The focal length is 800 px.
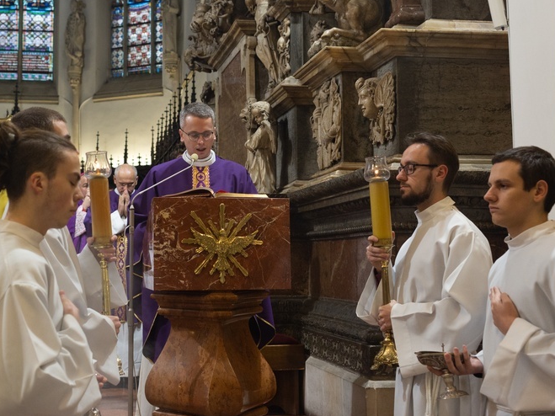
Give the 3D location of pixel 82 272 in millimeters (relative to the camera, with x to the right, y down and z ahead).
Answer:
(-830, 275, 3398)

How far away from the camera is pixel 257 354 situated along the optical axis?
12.6 feet

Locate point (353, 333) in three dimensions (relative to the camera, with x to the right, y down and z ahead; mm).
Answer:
(498, 827, 5260)

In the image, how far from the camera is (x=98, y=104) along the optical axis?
2228 centimetres

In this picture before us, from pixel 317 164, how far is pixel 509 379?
455 centimetres

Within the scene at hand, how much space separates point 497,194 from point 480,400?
939 mm

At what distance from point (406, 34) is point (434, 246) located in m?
2.63

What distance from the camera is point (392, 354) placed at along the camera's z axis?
10.1 ft

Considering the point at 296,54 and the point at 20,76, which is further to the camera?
the point at 20,76

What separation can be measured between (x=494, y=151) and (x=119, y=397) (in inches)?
159

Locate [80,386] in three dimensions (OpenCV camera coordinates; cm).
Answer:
(-54, 49, 220)

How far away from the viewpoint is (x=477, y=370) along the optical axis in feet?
9.71

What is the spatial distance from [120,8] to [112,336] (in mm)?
21138

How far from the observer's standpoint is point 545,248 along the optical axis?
2.74 metres

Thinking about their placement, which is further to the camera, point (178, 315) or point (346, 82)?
point (346, 82)

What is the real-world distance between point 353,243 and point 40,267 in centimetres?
364

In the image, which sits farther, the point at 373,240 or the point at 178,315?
the point at 178,315

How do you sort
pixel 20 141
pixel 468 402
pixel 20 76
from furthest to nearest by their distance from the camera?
pixel 20 76
pixel 468 402
pixel 20 141

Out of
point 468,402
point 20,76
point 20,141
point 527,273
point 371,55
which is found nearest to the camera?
point 20,141

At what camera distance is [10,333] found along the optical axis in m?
2.06

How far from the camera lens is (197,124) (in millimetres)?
4956

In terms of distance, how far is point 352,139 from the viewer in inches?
246

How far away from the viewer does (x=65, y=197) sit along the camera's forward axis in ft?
7.65
